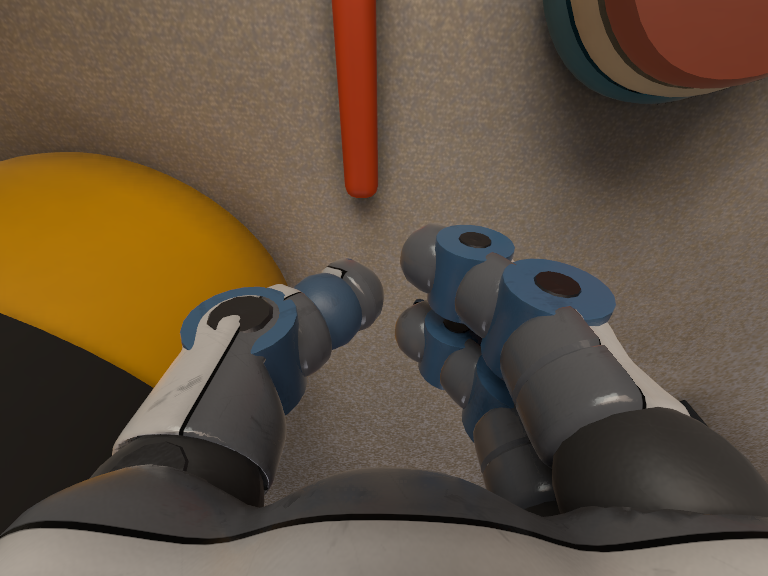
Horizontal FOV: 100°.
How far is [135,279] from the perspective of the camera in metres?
0.156

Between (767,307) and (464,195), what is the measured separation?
0.952 ft

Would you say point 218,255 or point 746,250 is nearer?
point 218,255

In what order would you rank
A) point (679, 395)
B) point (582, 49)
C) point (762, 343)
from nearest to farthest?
point (582, 49), point (762, 343), point (679, 395)

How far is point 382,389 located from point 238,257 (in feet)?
0.696

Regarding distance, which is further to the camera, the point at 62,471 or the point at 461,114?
the point at 461,114

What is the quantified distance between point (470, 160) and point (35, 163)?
10.17 inches

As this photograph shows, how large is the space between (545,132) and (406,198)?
95 mm

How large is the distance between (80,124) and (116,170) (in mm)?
41

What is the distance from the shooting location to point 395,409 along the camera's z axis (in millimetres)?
376

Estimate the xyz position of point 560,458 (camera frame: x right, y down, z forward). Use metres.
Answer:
(0.027, 0.026, 0.050)

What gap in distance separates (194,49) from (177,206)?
0.088 meters

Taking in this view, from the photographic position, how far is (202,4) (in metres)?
0.170

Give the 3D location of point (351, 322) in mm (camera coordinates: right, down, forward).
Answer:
(-9, 10, 94)

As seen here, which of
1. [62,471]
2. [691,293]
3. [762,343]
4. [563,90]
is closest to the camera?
[62,471]

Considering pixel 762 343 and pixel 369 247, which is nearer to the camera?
pixel 369 247

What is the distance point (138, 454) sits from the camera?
0.167 feet

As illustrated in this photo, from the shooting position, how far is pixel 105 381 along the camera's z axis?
12.2cm

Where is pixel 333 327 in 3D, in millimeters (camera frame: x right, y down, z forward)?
(-14, 11, 92)

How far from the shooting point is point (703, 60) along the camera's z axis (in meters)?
0.137

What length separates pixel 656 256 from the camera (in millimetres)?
252

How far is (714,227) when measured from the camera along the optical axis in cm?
23.8

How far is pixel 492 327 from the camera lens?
0.078 m
